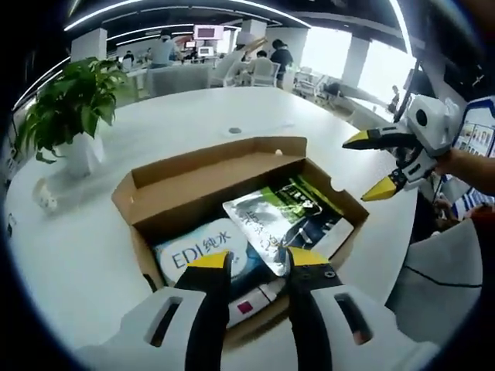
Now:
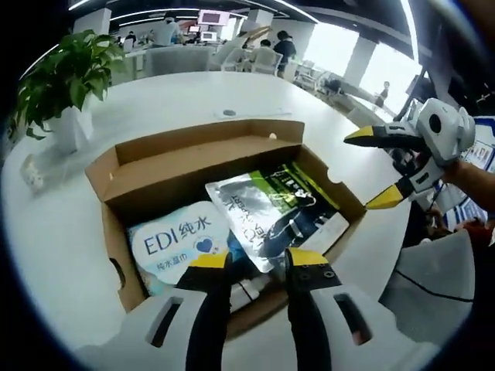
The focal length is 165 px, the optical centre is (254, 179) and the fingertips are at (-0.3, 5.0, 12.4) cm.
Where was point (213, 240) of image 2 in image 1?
[235, 252]
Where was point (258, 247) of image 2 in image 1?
[273, 254]
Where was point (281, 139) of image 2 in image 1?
[286, 154]
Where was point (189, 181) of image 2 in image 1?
[208, 201]
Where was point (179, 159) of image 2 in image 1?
[195, 180]
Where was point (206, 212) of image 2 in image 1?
[226, 227]
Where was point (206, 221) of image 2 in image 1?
[226, 235]
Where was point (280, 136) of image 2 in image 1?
[285, 152]
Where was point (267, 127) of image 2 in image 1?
[272, 144]
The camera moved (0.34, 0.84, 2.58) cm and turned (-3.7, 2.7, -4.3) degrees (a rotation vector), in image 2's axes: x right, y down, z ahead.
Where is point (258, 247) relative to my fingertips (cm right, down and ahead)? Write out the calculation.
Match in image 1: (273, 254)
Lens distortion: small
Corrected for the turn = (273, 254) rotated by (3.7, -2.7, 4.3) degrees = (260, 242)
Disparity in y = 242 - 247 = -5 px, too small to triangulate
Depth ≈ 15.4 cm
Right of the camera ≈ 0.4 cm
Down from the camera ≈ 6.7 cm
Offset = (right, down, depth) - fingertips = (0.4, 6.7, 15.4) - (-0.3, 5.0, 12.4) = (0.7, 1.7, 3.0) cm
Between the fingers? no
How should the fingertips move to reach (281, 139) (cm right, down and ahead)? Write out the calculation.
Match in image 1: (286, 154)
Lens distortion: small
Corrected for the turn = (286, 154) rotated by (3.7, -2.7, 4.3) degrees = (281, 145)
Disparity in y = 145 - 139 = 6 px, too small to triangulate
Depth ≈ 30.1 cm
Right of the camera ≈ 5.0 cm
Down from the camera ≈ -7.6 cm
Offset = (right, down, depth) - fingertips = (5.0, -7.6, 30.1) - (-0.3, 5.0, 12.4) = (5.3, -12.6, 17.7) cm
Between the fingers? no
